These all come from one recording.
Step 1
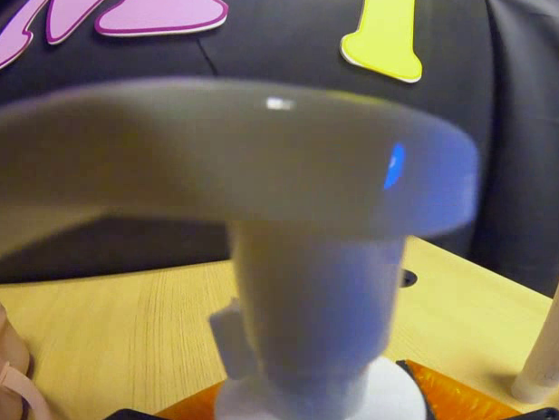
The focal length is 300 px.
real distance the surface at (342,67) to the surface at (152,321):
43 centimetres
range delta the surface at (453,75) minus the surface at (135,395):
25 centimetres
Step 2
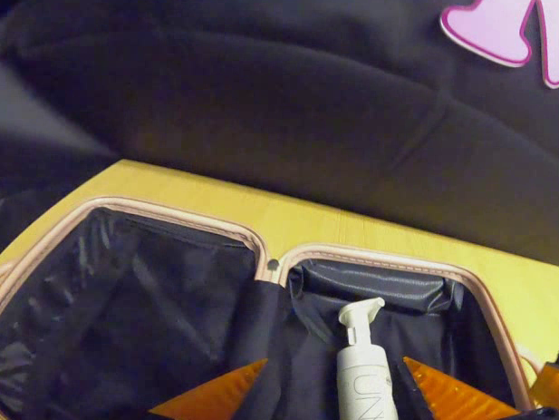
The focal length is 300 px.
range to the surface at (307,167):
39 centimetres
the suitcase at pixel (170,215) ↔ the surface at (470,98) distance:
36 centimetres
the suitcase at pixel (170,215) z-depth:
31 centimetres
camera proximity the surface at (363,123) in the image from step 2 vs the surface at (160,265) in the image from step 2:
the surface at (160,265) in the image from step 2
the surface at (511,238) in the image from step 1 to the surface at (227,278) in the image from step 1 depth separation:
14 centimetres
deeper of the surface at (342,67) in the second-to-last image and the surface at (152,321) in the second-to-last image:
the surface at (342,67) in the second-to-last image
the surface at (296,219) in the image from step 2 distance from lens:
43 centimetres
